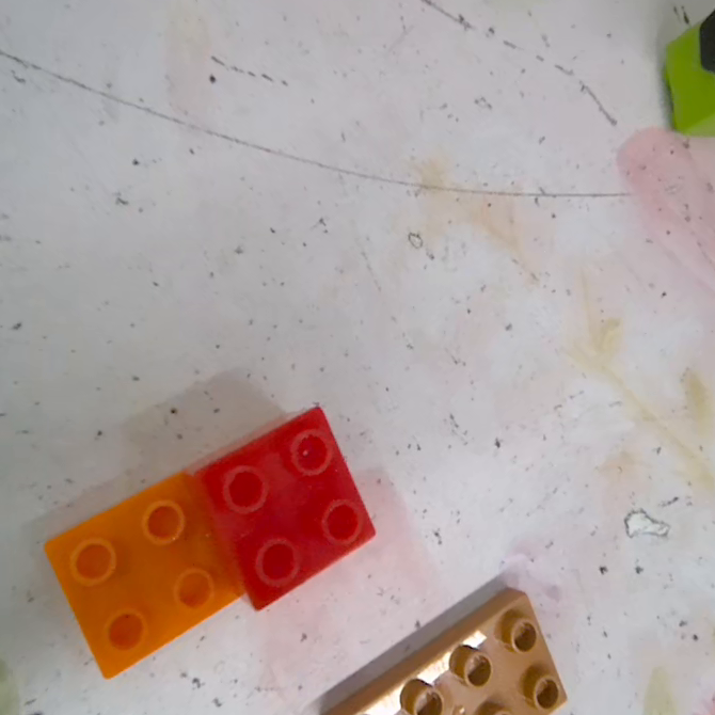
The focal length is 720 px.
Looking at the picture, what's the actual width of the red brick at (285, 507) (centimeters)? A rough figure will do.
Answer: I'd estimate 3 centimetres.
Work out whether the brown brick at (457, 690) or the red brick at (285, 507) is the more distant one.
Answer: That's the brown brick.
